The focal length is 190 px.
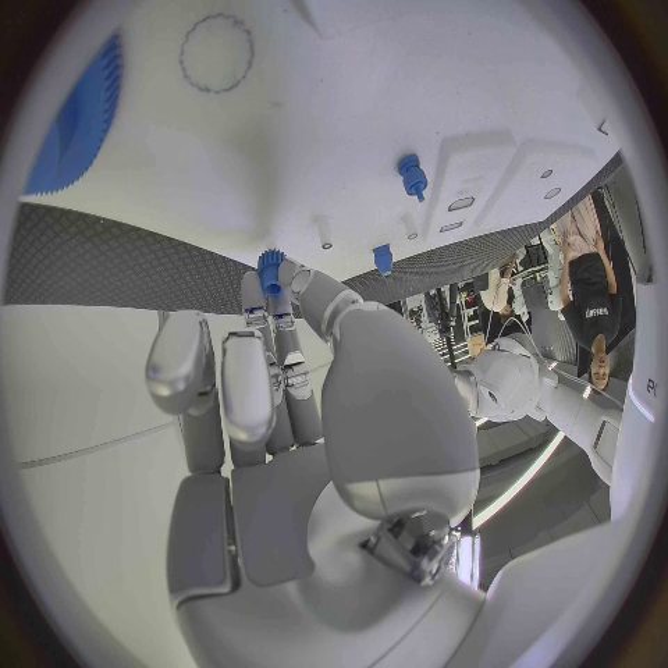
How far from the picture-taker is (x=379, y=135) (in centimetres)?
7.0

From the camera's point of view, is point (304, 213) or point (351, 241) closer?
point (304, 213)

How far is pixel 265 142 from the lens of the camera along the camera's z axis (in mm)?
64

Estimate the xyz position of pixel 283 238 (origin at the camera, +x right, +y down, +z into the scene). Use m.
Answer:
(-0.036, -0.062, 0.143)

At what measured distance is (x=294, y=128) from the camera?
61 mm

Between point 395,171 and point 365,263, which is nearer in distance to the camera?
point 395,171

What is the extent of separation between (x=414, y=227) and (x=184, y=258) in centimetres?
19.6

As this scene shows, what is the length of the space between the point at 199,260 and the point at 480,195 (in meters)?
0.24

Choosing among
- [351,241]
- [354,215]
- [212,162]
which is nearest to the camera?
[212,162]

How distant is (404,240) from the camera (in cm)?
18.5

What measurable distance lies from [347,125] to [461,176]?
8.9cm

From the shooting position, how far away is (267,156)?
0.07m

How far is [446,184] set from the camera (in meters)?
0.10

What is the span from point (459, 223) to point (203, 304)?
323mm

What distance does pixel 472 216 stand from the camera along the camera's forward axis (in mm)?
141

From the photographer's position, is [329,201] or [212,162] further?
[329,201]

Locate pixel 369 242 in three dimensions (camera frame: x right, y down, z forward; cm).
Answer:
(4.3, -7.5, 17.9)

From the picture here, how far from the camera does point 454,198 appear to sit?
0.12 meters

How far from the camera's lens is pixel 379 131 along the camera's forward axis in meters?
0.07

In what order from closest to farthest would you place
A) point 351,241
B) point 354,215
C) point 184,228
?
point 184,228 < point 354,215 < point 351,241

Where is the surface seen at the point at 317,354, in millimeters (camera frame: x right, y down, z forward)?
(-65, 115, 1340)

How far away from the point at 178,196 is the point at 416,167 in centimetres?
13.3

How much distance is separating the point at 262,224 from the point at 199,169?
0.189 ft
